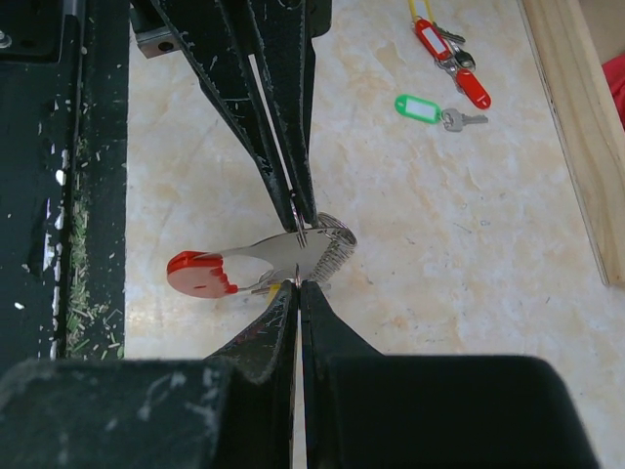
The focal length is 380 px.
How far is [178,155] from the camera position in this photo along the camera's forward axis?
1.008 feet

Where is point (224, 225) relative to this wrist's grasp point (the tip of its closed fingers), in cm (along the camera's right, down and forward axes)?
(-6.6, -3.0, 15.2)

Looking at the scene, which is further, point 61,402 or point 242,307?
point 242,307

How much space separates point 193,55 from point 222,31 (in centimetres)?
1.0

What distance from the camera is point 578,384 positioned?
0.33 meters

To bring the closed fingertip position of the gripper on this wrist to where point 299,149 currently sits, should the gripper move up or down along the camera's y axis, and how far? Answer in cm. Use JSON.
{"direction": "up", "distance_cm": 4.9}

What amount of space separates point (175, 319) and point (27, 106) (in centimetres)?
19.9

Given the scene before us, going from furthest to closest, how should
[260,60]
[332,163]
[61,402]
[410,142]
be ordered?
[410,142] → [332,163] → [260,60] → [61,402]

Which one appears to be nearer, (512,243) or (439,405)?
(439,405)

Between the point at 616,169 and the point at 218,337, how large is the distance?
383mm

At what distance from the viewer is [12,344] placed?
24.7 centimetres

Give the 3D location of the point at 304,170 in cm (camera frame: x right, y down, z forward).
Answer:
(-0.3, -2.3, 13.2)

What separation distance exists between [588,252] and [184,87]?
1.351 feet

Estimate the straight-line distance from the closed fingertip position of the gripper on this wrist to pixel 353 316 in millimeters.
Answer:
165

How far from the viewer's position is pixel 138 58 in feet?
1.06

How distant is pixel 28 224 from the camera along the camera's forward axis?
10.56 inches

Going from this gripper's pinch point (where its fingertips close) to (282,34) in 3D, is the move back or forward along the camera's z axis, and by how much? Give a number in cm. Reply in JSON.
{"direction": "back", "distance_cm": 4.1}

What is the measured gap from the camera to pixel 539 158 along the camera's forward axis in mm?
392

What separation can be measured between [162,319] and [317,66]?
0.26m

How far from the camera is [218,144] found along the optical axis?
1.041 feet

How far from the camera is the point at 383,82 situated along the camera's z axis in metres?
0.37

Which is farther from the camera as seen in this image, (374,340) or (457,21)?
(457,21)

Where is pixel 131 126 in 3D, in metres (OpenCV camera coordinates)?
(-0.145, -0.089, 0.305)

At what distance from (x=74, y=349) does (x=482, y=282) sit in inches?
13.01

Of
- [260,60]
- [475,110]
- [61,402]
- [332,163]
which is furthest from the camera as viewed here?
[475,110]

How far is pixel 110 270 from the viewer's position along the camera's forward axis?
28.7cm

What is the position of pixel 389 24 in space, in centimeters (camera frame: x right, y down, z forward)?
(8.0, -22.1, 39.4)
